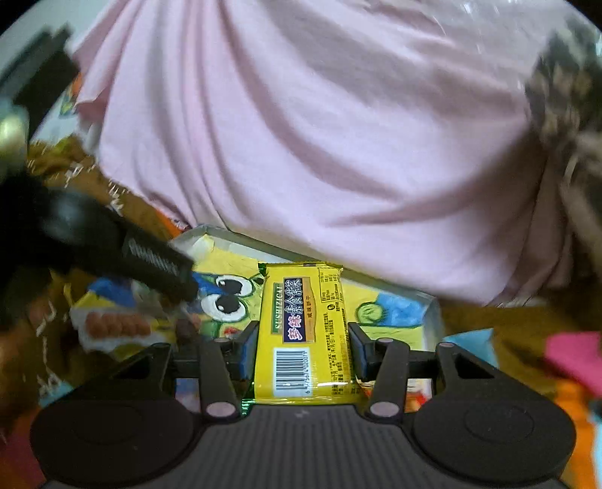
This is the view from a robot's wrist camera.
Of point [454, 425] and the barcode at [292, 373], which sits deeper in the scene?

The barcode at [292, 373].

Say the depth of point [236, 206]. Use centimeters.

37.1 centimeters.

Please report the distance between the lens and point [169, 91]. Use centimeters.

33.6 centimeters.

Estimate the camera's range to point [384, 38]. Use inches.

12.2 inches.

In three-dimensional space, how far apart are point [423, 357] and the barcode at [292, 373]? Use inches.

2.1 inches.

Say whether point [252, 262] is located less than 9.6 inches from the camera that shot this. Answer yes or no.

No.

